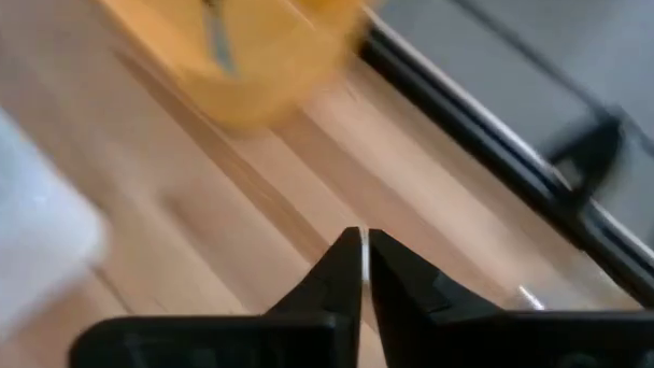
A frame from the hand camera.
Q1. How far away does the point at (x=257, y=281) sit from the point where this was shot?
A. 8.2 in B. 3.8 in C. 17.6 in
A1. A

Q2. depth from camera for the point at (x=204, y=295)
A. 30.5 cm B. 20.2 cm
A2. B

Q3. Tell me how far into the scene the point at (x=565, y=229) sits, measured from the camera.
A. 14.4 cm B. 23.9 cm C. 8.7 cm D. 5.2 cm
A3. B

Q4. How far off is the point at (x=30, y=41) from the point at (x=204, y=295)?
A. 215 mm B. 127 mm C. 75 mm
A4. A

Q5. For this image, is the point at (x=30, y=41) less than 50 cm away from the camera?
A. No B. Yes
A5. B

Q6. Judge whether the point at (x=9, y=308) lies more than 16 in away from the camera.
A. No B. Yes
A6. A

